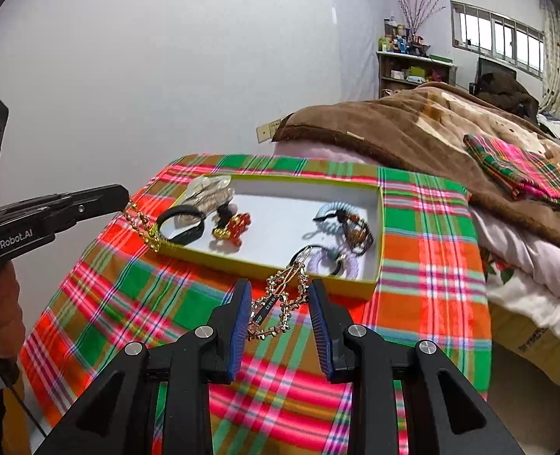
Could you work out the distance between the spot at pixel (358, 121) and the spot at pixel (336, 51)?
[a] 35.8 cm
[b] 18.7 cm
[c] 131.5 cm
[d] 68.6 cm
c
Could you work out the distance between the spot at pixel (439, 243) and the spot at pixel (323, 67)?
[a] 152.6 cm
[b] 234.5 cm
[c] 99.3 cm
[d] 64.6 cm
a
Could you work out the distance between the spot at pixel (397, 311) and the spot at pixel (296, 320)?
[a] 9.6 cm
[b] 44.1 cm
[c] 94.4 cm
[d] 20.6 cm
a
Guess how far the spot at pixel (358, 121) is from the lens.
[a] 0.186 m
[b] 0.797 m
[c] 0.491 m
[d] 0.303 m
c
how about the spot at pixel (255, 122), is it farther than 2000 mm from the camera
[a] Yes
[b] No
b
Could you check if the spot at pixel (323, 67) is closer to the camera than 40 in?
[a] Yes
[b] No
b
